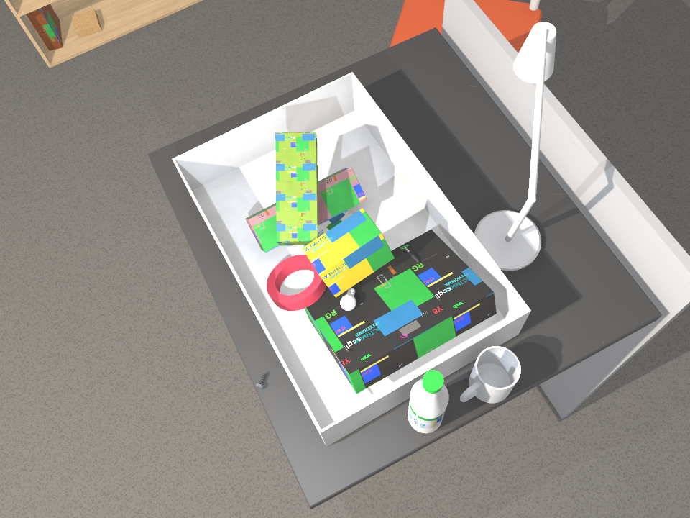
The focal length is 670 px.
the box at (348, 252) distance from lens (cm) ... 110
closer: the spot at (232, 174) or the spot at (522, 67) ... spot at (522, 67)
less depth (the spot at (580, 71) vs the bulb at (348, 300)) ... bulb at (348, 300)
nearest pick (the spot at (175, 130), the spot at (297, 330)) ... spot at (297, 330)
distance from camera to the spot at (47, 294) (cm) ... 230
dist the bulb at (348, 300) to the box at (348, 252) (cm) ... 9
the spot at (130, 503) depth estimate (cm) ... 199
